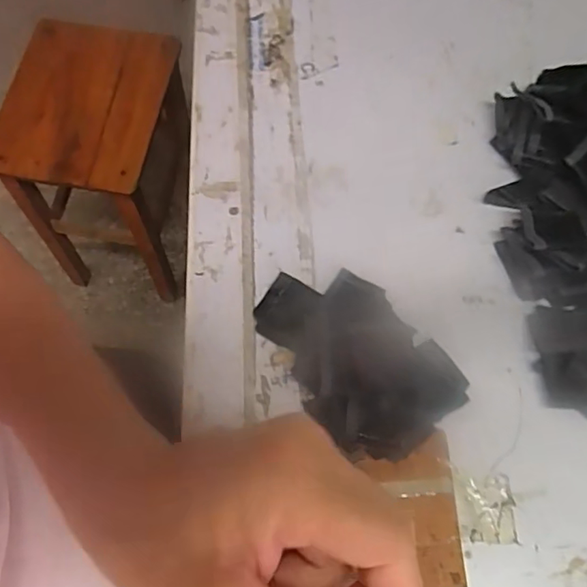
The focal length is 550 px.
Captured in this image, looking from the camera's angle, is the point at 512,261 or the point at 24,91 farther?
the point at 24,91

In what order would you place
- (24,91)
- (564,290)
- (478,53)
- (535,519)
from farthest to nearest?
(24,91) > (478,53) > (564,290) > (535,519)

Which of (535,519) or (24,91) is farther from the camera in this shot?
(24,91)

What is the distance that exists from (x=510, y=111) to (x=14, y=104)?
2.509 feet

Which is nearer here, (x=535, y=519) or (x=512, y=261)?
(x=535, y=519)

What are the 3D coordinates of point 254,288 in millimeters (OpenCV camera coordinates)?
(-31, -2, 424)

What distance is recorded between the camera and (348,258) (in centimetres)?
43.6

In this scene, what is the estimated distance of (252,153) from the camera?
0.483 m

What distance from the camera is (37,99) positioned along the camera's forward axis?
0.888 m

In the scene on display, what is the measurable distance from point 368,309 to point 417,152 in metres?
0.166

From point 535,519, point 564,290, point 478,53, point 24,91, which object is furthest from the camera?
point 24,91

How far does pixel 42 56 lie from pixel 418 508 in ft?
3.057

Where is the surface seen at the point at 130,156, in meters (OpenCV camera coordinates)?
(-0.249, -0.204, 0.838)

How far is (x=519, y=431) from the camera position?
0.386 m

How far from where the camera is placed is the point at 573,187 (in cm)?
46.5

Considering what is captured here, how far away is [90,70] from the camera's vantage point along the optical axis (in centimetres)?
91.1

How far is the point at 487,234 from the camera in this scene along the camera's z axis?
0.454 meters

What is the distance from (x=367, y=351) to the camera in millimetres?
394

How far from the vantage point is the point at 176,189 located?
52.84 inches

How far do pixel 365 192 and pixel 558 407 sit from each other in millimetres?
225

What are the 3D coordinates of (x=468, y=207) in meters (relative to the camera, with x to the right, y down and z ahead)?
(0.144, -0.069, 0.466)

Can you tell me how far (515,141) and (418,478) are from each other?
28.9 centimetres

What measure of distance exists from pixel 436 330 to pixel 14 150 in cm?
71.9
